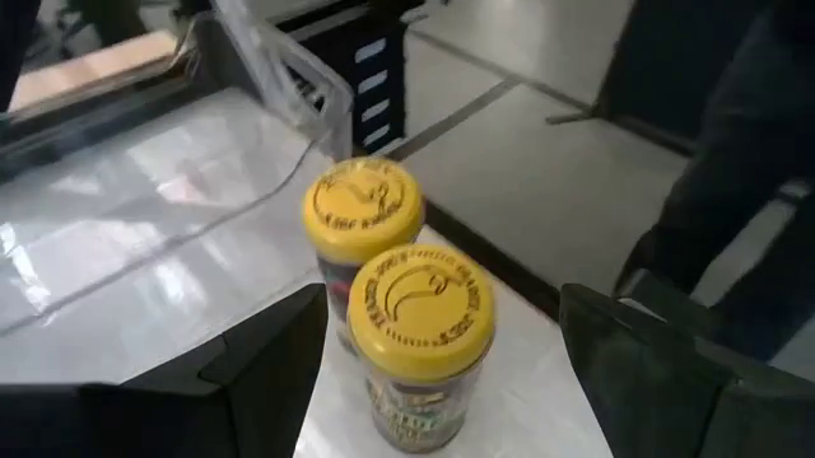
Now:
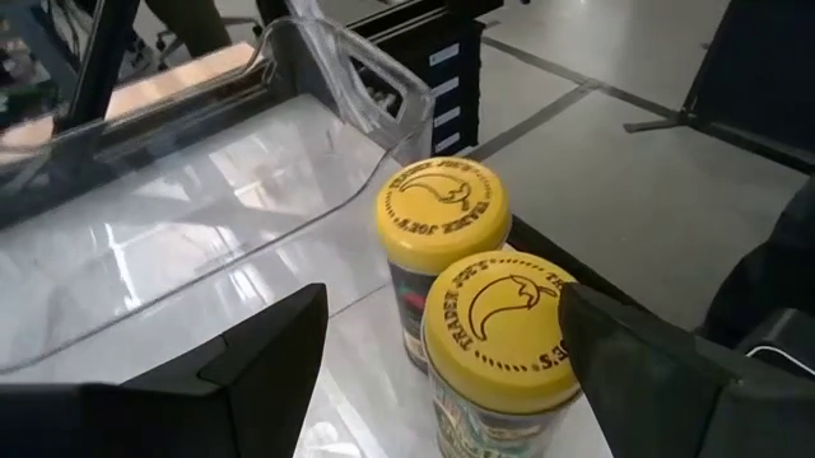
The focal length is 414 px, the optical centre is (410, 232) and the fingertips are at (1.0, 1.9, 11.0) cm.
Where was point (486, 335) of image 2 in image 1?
[397, 316]
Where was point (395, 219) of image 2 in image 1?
[320, 215]
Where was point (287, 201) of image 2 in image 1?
[214, 194]
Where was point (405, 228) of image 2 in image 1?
[330, 223]
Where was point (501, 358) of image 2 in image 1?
[408, 335]
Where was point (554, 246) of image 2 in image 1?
[475, 235]
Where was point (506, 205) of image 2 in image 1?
[418, 203]
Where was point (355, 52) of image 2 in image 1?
[280, 50]
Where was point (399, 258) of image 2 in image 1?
[324, 251]
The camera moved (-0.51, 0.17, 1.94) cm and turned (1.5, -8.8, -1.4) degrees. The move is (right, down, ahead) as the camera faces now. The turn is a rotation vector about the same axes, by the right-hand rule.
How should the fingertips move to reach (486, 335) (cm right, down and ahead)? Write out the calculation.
Match in image 1: (397, 316)
Lens distortion: small
Corrected for the turn = (397, 316) rotated by (-1.5, 8.8, 1.4) degrees = (459, 328)
Shift in x = 459 - 486 = -27 px
Pixels from centre = 459 - 410 = 49 px
Depth = (focal length × move right - pixels from centre × move ahead) / shift = (414 × (-0.51) - 49 × 1.94) / (-27) = (-211.14 - 95.06) / (-27) = -306.2 / (-27) = 11.3 cm
Right of the camera = (x - centre x) × depth / focal length = (486 - 410) × 11.3 / 414 = 2.1 cm
Down from the camera = (y - centre y) × depth / focal length = (335 - 232) × 11.3 / 414 = 2.8 cm
From the fingertips = (right, down, depth) - fingertips = (2.1, 2.8, 11.3) - (1.0, 1.9, 11.0) = (1.1, 0.9, 0.3) cm
Between the fingers? yes
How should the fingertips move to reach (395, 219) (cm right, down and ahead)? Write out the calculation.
Match in image 1: (320, 215)
Lens distortion: small
Corrected for the turn = (320, 215) rotated by (-1.5, 8.8, 1.4) degrees = (385, 225)
Shift in x = 385 - 395 = -10 px
Pixels from centre = 385 - 410 = -25 px
Depth = (focal length × move right - pixels from centre × move ahead) / shift = (414 × (-0.51) - (-25) × 1.94) / (-10) = (-211.14 - (-48.5)) / (-10) = -162.64 / (-10) = 16.3 cm
Right of the camera = (x - centre x) × depth / focal length = (395 - 410) × 16.3 / 414 = -0.6 cm
Down from the camera = (y - centre y) × depth / focal length = (219 - 232) × 16.3 / 414 = -0.5 cm
From the fingertips = (right, down, depth) - fingertips = (-0.6, -0.5, 16.3) - (1.0, 1.9, 11.0) = (-1.6, -2.4, 5.3) cm
Between the fingers? no
